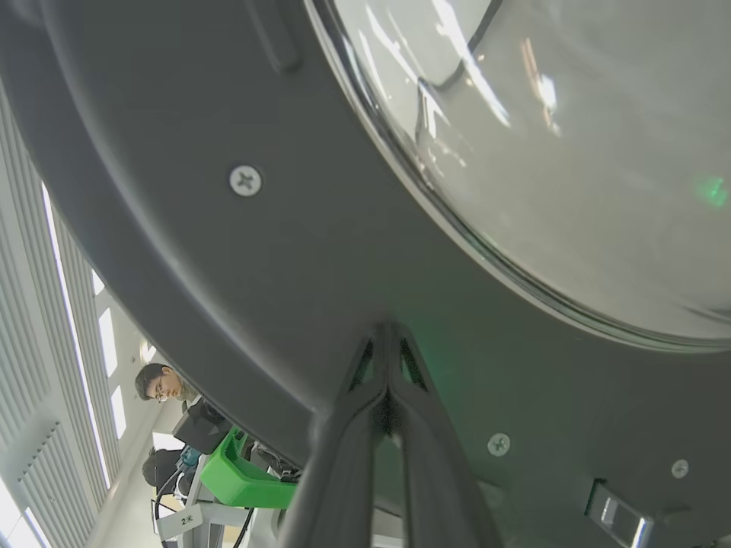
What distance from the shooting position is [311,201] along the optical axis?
0.10 m

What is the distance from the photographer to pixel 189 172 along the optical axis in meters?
0.10

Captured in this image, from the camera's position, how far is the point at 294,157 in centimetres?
9.9

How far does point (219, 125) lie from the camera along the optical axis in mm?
98

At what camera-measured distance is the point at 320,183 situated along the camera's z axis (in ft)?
0.33

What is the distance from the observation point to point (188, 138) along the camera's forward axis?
3.86 inches
